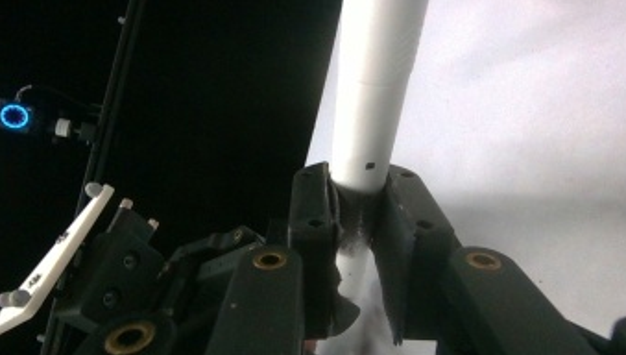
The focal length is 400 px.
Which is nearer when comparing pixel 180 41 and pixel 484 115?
pixel 484 115

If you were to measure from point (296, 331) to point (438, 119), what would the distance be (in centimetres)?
23.0

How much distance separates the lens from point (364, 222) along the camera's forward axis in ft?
0.33

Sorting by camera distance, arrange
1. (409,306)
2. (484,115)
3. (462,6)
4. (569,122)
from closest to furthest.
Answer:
(409,306)
(569,122)
(484,115)
(462,6)

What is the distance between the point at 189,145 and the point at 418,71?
0.79 meters

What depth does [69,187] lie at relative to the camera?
97.3 cm

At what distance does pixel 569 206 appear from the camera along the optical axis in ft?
0.53

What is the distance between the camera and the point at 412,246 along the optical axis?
75mm

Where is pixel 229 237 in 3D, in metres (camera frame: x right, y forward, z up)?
(-0.042, 0.202, -0.030)

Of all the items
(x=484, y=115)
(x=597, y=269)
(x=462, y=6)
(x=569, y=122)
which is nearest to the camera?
(x=597, y=269)

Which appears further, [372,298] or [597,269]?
[372,298]

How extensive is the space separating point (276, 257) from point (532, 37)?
0.625 ft

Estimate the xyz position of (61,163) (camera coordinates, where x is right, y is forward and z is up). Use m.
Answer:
(-0.608, 0.967, 0.033)

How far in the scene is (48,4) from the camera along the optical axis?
961mm

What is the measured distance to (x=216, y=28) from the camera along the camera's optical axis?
39.37 inches

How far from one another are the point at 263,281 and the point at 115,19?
3.770ft

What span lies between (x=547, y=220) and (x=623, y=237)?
31 mm

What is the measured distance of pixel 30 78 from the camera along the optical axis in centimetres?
94.6

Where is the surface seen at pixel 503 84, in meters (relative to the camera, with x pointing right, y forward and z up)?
(0.101, 0.212, 0.049)

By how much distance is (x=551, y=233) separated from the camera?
0.540ft

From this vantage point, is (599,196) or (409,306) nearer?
(409,306)

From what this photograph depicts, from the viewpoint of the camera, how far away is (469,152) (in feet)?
0.74

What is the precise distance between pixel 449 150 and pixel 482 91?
0.04m
